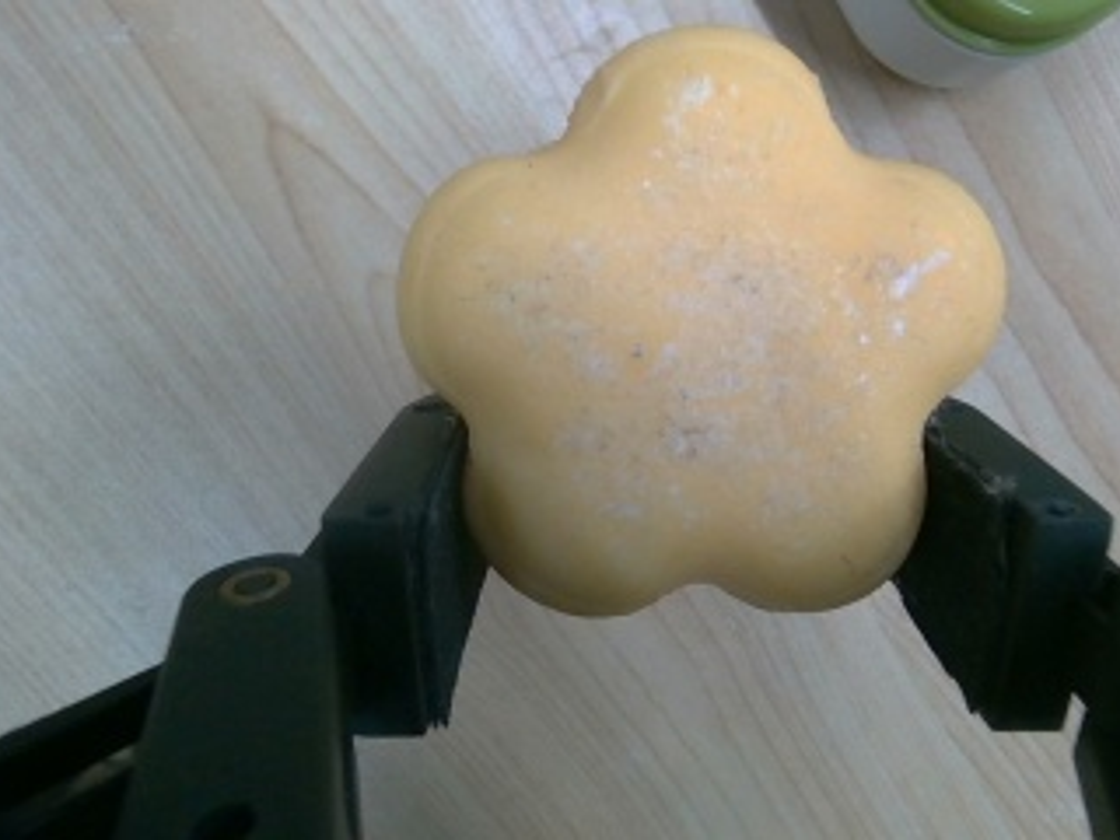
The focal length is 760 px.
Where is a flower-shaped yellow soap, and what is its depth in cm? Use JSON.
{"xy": [705, 288], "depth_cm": 6.2}
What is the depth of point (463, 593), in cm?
7.9
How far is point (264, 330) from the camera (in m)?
0.138
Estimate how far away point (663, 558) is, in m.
0.068
